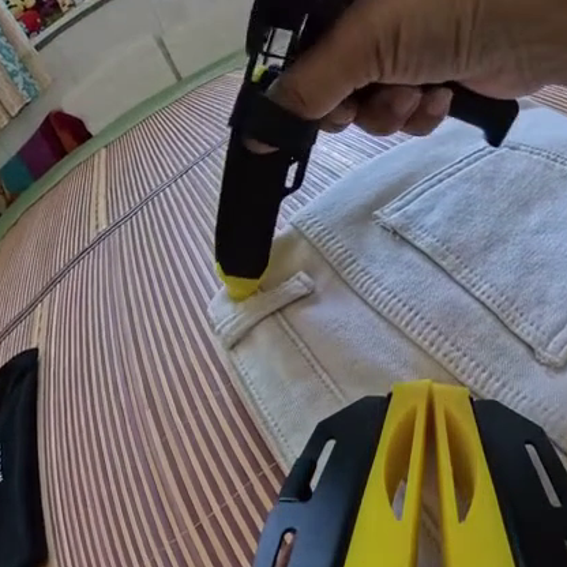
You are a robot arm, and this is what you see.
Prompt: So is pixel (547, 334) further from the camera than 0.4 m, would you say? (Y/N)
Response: N

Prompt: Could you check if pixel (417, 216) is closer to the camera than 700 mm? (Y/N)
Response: Y

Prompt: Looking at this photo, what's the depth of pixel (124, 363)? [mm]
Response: Pixel (124, 363) sits about 471 mm away.

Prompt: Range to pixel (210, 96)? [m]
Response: Approximately 1.275 m.

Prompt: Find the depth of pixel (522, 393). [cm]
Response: Somewhere near 18.6 cm.

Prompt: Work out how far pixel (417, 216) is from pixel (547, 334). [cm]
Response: My estimate is 14.3 cm.

